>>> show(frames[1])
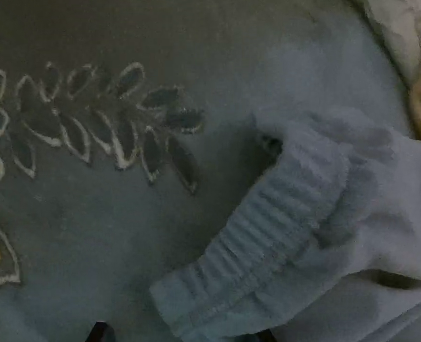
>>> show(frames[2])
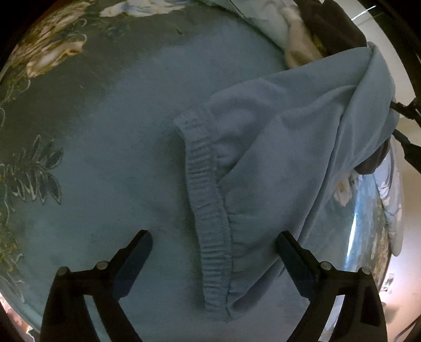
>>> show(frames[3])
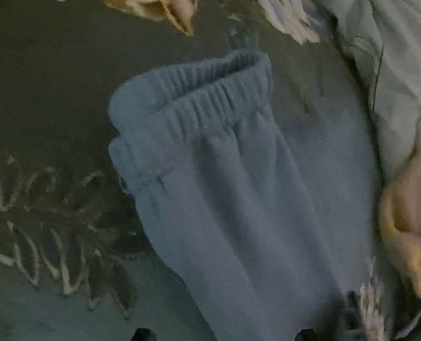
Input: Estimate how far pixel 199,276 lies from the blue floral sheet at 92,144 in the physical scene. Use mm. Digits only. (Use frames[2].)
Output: 141
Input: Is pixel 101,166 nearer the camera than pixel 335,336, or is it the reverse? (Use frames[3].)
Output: pixel 101,166
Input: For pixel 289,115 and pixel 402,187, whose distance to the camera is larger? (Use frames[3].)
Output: pixel 402,187
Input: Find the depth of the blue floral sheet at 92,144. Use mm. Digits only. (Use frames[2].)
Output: 103
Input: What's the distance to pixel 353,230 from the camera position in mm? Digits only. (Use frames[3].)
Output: 321
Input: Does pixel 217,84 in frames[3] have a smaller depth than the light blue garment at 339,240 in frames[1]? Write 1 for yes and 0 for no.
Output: 0
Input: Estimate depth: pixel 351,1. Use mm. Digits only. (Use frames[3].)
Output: 331
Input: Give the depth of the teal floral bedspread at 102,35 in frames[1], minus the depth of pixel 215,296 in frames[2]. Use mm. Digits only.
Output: 28
